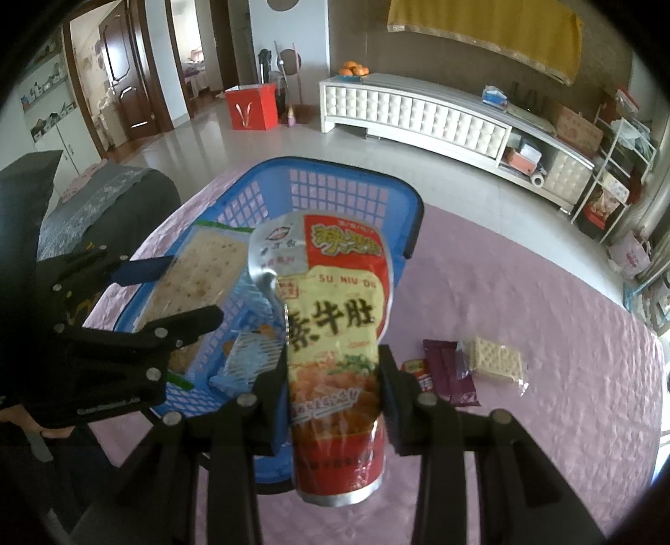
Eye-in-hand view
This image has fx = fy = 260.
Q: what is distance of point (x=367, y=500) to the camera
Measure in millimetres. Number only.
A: 174
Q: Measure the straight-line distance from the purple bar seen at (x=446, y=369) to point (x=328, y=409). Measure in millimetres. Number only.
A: 185
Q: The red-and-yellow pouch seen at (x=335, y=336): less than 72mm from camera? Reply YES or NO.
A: NO.
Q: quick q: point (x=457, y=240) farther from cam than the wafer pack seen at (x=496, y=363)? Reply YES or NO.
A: YES.
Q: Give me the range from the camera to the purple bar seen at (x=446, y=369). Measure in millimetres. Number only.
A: 230
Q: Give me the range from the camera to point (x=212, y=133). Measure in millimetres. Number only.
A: 1688
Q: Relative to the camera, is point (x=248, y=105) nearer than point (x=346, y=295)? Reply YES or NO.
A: NO.
